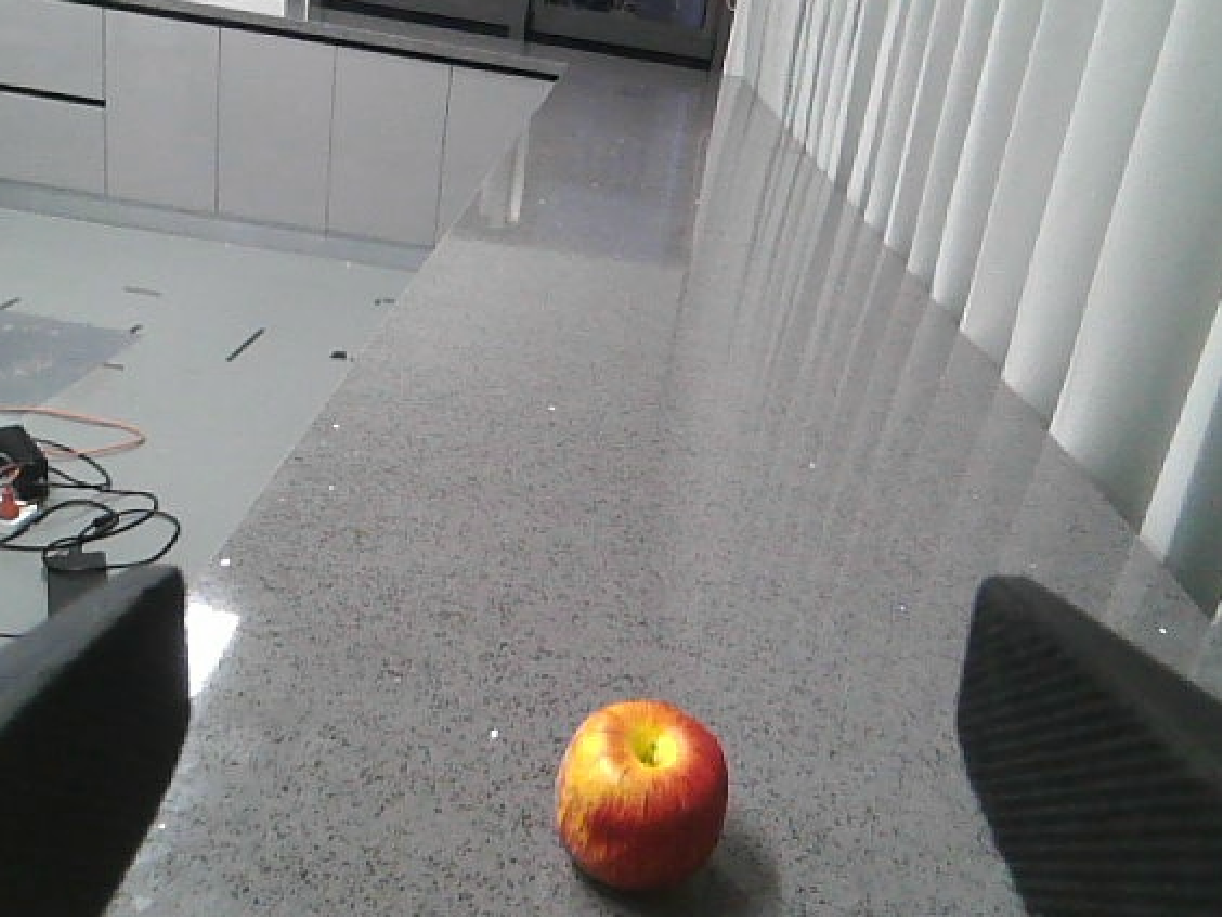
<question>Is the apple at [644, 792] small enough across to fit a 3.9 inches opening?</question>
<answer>yes</answer>
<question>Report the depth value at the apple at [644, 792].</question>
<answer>16.8 inches</answer>
